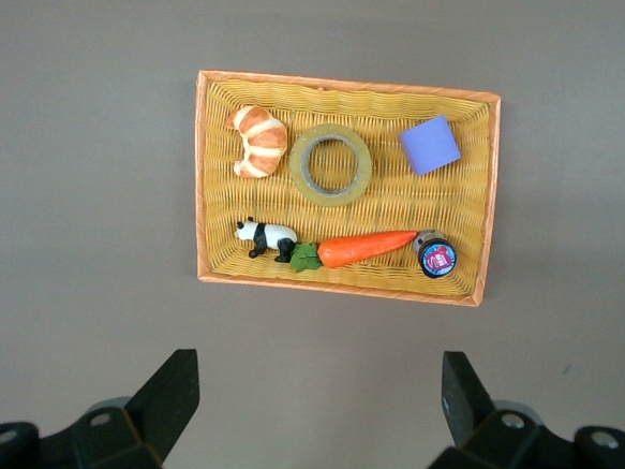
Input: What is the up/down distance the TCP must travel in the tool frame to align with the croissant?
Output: up 135 mm
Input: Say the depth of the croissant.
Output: 560 mm
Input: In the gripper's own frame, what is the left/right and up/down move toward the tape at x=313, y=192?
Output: left 36 mm, up 63 mm
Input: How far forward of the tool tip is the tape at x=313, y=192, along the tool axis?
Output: 417 mm
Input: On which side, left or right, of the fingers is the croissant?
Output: left
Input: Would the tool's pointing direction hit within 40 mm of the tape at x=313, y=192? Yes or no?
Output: no
